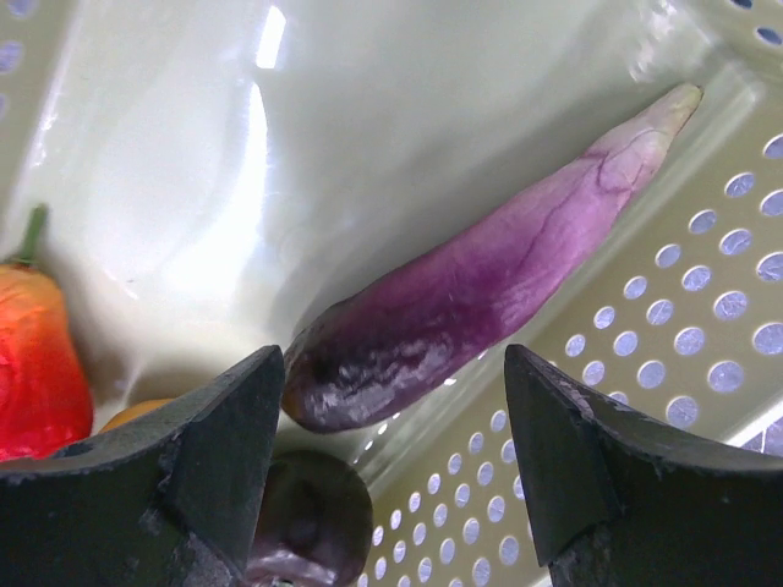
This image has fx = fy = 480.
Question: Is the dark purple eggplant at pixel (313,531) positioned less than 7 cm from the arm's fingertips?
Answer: No

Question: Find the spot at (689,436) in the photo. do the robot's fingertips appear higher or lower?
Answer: In the photo, the robot's fingertips appear higher than the spot at (689,436).

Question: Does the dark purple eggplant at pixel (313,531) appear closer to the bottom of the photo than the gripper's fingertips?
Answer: Yes.

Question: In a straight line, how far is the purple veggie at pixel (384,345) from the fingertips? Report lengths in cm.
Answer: Around 0.6 cm to the purple veggie at pixel (384,345).

